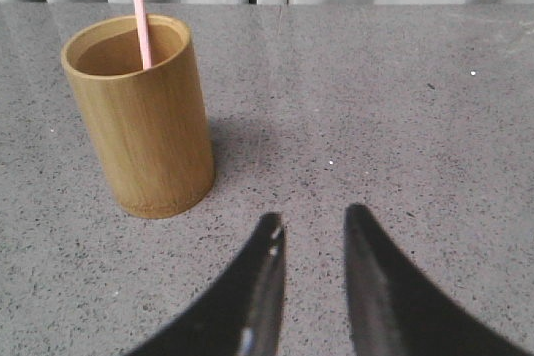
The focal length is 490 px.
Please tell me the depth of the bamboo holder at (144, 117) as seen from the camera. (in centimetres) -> 30.6 cm.
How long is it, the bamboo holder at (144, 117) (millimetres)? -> 146 mm.
